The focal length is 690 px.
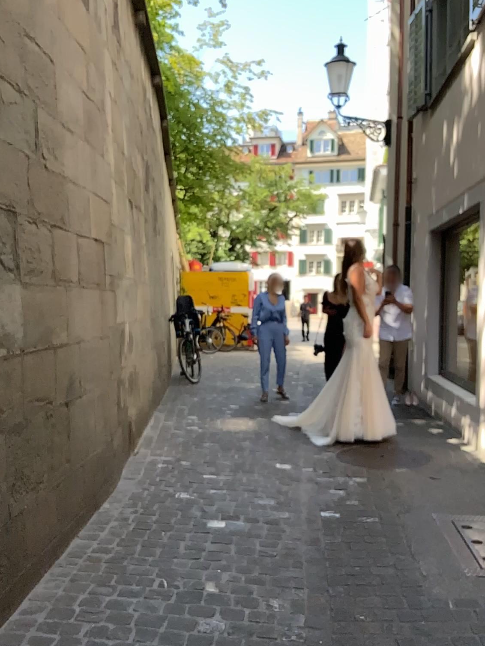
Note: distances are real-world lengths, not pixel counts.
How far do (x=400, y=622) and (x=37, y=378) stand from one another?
1.85 meters

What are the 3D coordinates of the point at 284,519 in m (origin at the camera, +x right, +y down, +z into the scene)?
(0.24, 1.12, 3.93)

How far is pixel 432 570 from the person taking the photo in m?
3.20

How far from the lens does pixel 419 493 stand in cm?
441

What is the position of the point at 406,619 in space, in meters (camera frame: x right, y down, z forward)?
(0.65, 1.18, 2.75)

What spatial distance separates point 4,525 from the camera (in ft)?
8.79

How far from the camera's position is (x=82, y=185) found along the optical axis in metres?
3.99

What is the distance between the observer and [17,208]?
9.72 ft

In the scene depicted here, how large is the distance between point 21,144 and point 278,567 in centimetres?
226

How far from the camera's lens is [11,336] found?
2.83m

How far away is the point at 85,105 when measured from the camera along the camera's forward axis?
4180 mm

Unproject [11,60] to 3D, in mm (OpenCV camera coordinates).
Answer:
(-992, -1129, 2966)

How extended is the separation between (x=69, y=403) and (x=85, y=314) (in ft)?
1.90

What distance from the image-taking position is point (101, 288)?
4.33m

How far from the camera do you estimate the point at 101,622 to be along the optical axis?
2654 millimetres

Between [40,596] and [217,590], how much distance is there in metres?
0.74
